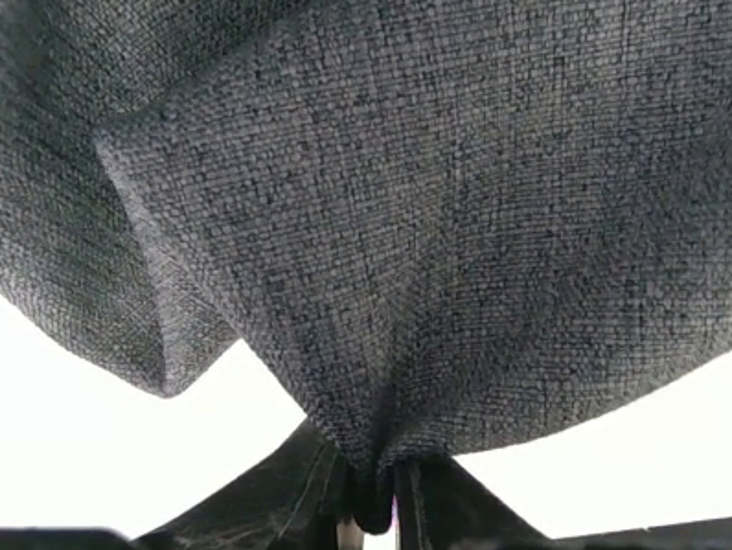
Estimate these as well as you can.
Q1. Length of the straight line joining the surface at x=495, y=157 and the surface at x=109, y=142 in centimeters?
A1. 5.5

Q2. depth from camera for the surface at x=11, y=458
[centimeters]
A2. 26.6

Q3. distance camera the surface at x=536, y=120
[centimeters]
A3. 10.4

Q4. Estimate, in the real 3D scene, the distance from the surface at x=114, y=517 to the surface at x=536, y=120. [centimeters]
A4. 29.5

